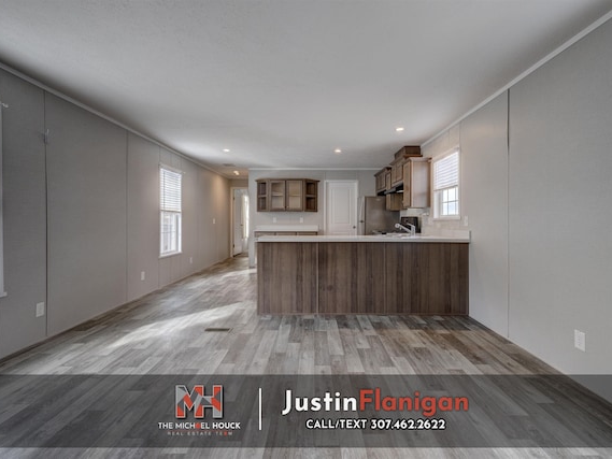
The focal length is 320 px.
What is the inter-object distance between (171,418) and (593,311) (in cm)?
276

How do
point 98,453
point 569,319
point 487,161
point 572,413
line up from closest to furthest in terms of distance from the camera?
point 98,453 → point 572,413 → point 569,319 → point 487,161

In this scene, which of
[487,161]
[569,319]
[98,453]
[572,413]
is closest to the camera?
[98,453]

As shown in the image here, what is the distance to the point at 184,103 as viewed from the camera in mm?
3507

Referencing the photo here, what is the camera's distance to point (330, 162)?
7.03 meters

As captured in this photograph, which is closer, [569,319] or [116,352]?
[569,319]

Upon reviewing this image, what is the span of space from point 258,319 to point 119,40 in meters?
2.93

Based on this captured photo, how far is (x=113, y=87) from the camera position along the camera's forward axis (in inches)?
122

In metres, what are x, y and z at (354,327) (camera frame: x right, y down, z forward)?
(0.54, 1.08, 3.53)

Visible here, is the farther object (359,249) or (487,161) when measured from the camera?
(359,249)

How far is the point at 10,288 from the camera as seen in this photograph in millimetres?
2732

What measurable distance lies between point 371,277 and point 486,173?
1754 millimetres

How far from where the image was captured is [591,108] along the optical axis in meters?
2.12

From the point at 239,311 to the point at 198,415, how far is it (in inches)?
88.4

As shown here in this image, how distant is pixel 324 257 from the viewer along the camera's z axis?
13.3ft

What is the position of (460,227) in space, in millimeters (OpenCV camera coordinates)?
(1969, -28, 4039)

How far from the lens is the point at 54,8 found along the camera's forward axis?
1.96 metres

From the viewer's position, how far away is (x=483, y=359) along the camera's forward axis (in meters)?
2.65

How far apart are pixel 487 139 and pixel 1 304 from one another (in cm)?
473

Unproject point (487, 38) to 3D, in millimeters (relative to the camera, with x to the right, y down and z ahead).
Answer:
(1268, -1334, 2212)

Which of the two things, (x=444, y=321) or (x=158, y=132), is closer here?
(x=444, y=321)

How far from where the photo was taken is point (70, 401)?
2.06m

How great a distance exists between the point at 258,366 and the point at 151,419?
0.85 meters
